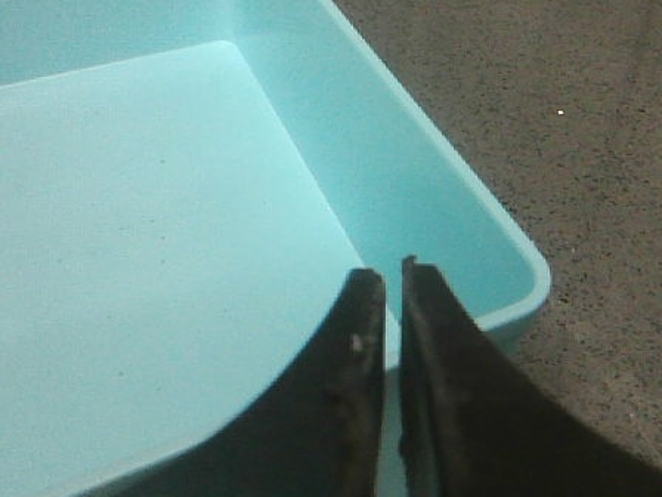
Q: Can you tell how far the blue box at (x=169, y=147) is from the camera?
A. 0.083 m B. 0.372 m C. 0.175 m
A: B
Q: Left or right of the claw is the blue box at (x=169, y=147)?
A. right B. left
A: B
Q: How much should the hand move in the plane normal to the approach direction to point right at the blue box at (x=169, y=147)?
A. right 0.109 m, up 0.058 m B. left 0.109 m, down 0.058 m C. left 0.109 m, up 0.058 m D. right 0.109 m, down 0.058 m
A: B
